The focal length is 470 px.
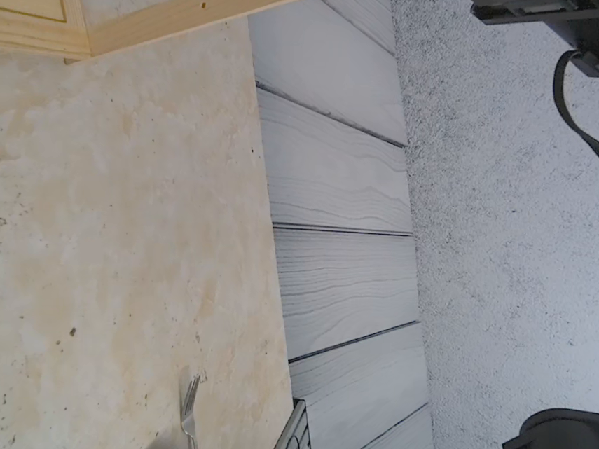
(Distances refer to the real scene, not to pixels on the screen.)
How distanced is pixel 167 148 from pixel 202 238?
0.109 meters

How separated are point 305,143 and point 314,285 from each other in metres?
0.215

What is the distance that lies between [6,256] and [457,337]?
2.185ft

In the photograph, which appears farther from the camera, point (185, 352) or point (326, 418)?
point (326, 418)

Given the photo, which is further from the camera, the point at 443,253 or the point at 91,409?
the point at 443,253

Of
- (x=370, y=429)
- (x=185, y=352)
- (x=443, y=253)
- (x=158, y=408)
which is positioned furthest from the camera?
(x=370, y=429)

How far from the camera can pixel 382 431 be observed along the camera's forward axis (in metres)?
0.808

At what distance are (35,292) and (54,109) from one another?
11.8 centimetres

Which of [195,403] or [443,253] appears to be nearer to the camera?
[195,403]

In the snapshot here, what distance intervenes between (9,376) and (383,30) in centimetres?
63.9

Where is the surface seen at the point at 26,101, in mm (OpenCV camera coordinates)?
(-176, -73, 278)

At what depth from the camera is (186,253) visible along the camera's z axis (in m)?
0.475

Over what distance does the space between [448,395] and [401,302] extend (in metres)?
0.154

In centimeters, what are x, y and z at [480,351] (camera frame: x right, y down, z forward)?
(26.2, 17.8, 76.3)

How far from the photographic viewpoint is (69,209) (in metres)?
0.311

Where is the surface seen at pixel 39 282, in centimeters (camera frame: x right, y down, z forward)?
(-16.8, 3.6, 28.0)

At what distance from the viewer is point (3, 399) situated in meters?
0.249

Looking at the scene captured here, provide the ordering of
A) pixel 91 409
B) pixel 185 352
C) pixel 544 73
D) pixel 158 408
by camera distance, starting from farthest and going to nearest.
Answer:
pixel 544 73 > pixel 185 352 > pixel 158 408 > pixel 91 409

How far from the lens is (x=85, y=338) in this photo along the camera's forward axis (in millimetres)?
318

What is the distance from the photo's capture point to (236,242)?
0.607 meters

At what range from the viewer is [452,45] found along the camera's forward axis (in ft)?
2.295

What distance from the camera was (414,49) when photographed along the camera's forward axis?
709 mm

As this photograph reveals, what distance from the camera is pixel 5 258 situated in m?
0.256
